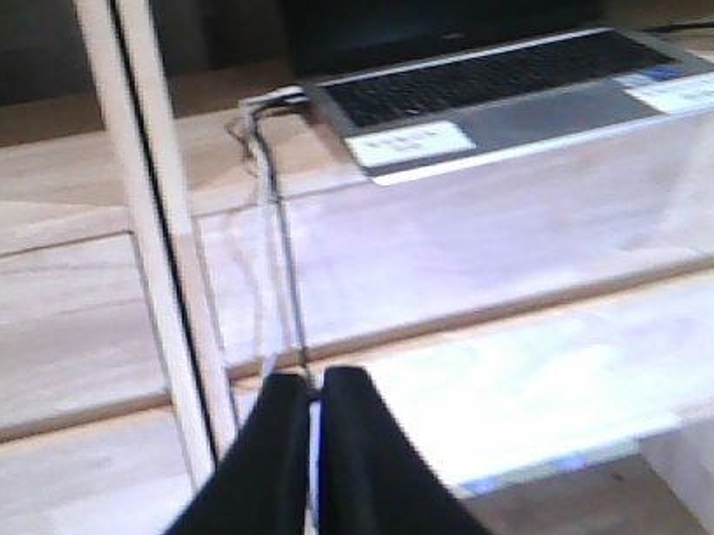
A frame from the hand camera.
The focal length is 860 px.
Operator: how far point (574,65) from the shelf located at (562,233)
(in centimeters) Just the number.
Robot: 14.4
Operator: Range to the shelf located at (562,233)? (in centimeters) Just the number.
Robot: 71.8
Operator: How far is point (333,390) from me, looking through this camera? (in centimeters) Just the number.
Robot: 11.0
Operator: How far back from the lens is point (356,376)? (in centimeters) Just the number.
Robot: 11.3
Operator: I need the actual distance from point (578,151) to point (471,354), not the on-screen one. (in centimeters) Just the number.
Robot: 19.0
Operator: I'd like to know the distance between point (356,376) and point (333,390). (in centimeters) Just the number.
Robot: 0.4
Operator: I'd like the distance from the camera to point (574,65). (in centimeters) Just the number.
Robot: 73.3
